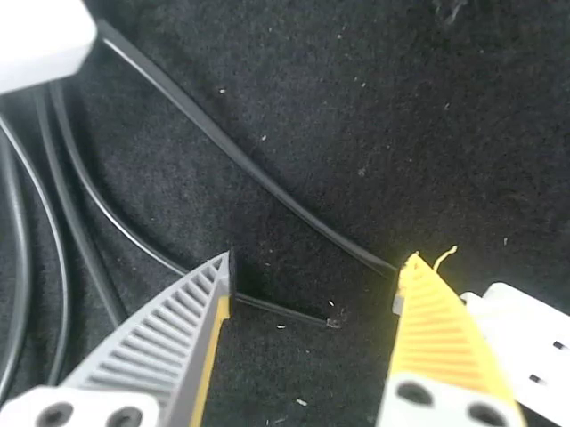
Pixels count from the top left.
From where this photo was taken, how far away is the surface at (223, 342)?
12.9 centimetres

i need the depth for the surface at (240, 187)
12.3 centimetres

How far apart are the surface at (153, 205) and the surface at (240, 187) in real space, point to point?
2.7 centimetres

